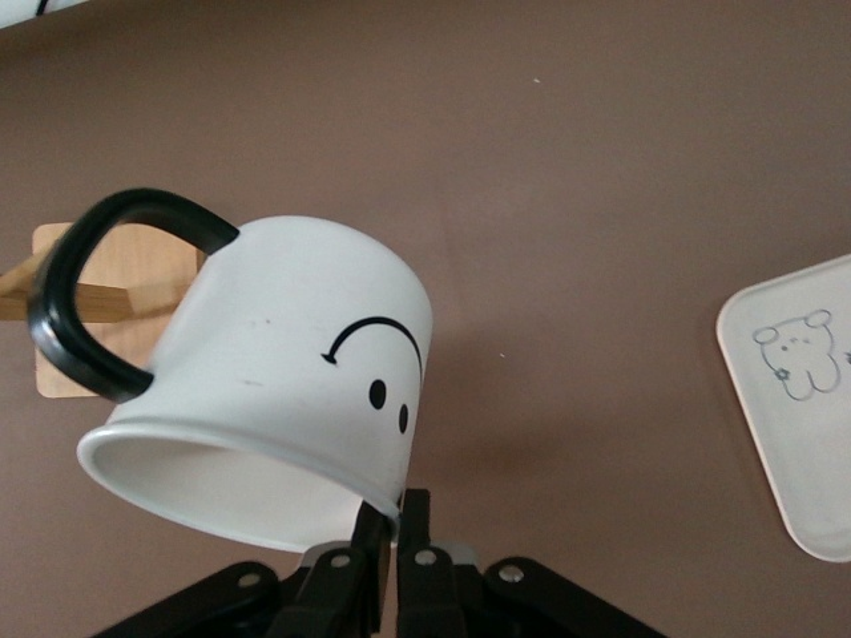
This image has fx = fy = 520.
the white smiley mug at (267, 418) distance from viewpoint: 12.2 centimetres
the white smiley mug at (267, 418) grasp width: 10.0 centimetres
